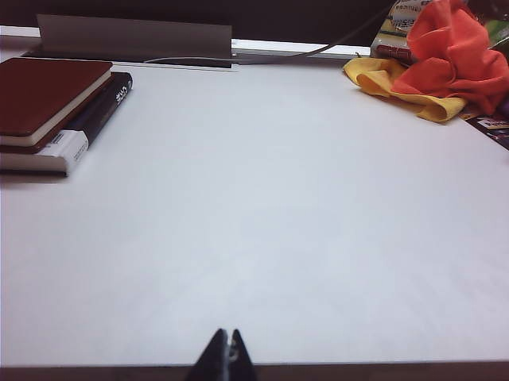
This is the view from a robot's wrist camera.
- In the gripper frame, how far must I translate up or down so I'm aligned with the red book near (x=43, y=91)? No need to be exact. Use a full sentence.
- The up/down offset of the red book near (x=43, y=91) from the tool axis, in the gripper frame, is 0.04 m down.
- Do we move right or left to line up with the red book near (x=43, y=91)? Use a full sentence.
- In the photo, the red book near (x=43, y=91) is found to the left of the gripper.
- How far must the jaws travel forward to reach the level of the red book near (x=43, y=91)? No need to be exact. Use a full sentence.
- Only counting the approach direction, the red book near (x=43, y=91) is forward of the fingertip plane by 0.34 m.
